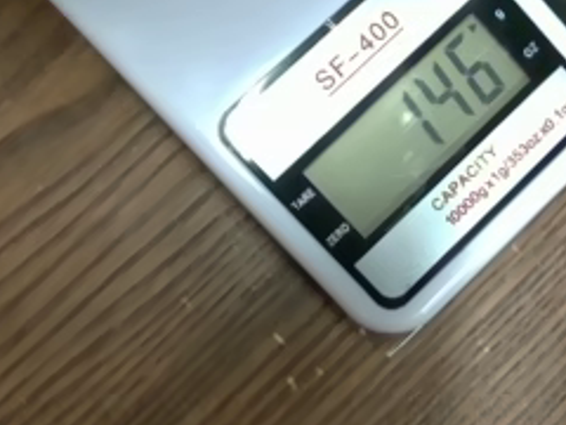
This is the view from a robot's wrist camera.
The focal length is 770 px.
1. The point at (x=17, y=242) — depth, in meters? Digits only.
0.187
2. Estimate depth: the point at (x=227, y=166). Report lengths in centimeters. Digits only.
16.5
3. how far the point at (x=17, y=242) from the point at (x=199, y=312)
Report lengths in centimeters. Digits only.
4.5
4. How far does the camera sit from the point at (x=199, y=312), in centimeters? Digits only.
18.2
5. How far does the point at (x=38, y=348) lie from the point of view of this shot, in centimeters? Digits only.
18.5
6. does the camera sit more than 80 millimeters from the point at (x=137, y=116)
Yep
